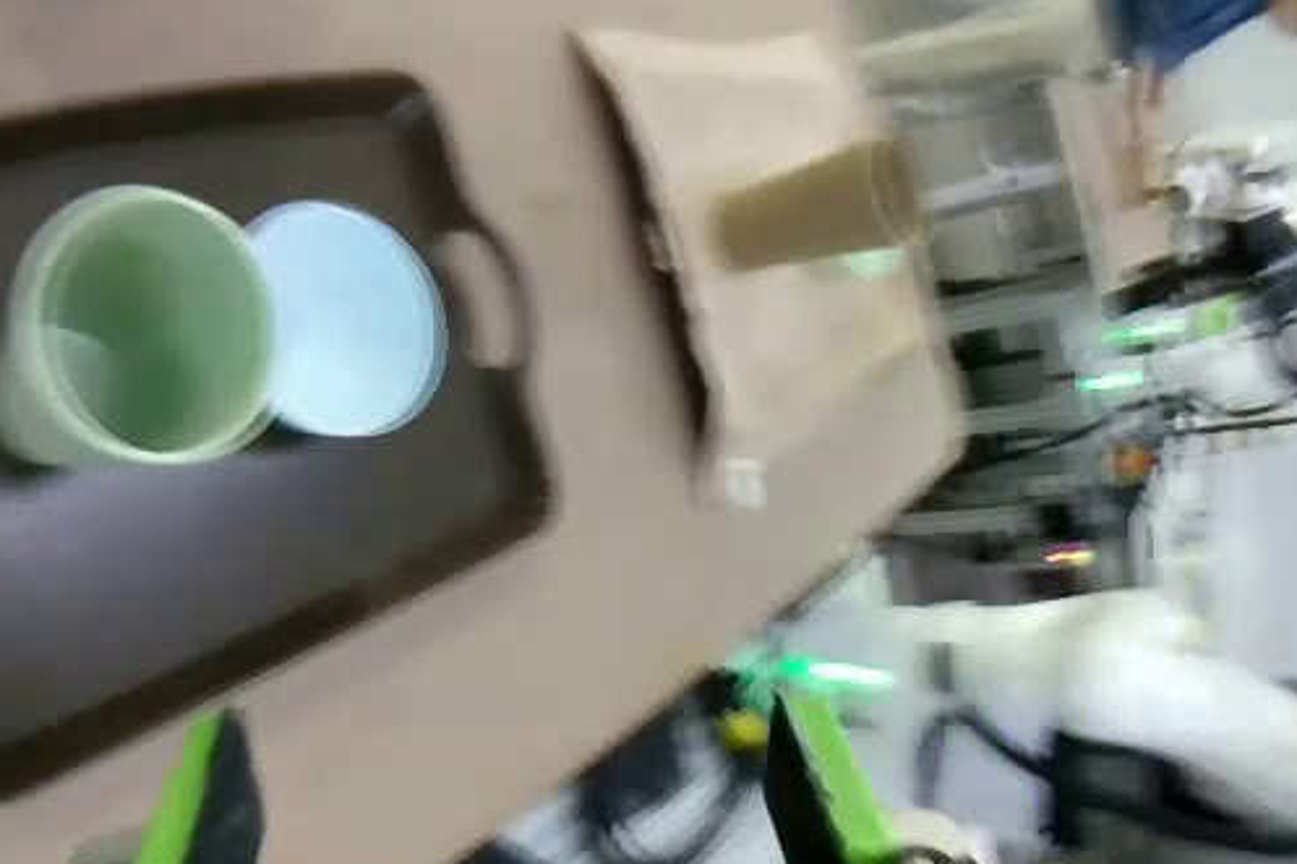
the taupe-brown cup near (852,199) is the destination; in depth from the camera, the brown tray near (58,609) goes farther
Left/right direction to push the taupe-brown cup near (852,199) to the green cup near (134,348): left.
The horizontal direction the brown tray near (58,609) must move in the image to reach the light blue bowl near (353,296) is right.
